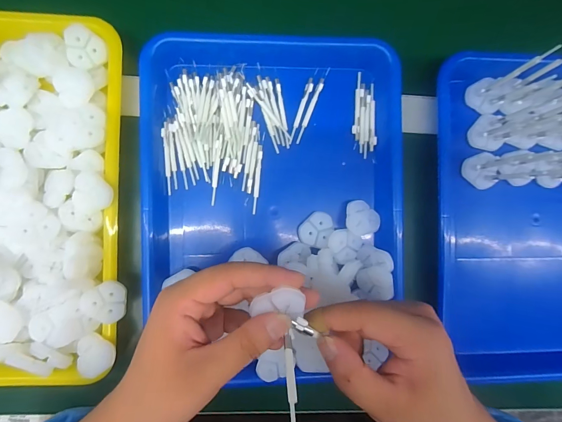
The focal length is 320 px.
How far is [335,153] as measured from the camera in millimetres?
331

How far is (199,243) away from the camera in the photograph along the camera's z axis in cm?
31.6

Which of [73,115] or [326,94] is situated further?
[326,94]

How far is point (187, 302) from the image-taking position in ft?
0.650

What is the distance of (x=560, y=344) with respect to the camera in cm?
36.7

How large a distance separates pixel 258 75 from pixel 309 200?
136mm

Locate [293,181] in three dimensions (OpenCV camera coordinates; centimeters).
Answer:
(1.2, -3.1, 32.7)

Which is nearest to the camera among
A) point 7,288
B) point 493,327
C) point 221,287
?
point 221,287

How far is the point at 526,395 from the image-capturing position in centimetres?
42.9

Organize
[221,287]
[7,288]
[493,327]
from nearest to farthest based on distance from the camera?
[221,287] → [7,288] → [493,327]

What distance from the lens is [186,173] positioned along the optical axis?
1.024 feet

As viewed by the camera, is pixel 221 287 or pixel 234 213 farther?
pixel 234 213

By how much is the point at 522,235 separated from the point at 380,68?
0.784 feet

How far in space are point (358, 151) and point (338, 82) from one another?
0.242 ft

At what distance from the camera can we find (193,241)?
316 mm

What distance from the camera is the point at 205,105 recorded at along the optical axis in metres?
0.304

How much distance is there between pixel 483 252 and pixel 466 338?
0.096 meters

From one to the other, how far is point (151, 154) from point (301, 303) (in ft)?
0.634

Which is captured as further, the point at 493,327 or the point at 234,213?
the point at 493,327

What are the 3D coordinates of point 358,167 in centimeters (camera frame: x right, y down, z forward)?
(8.1, -4.6, 33.6)

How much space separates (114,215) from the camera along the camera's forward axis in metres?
0.284

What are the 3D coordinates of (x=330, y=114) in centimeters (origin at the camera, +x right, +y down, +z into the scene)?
(5.0, -9.9, 32.8)

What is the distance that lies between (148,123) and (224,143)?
0.072 m
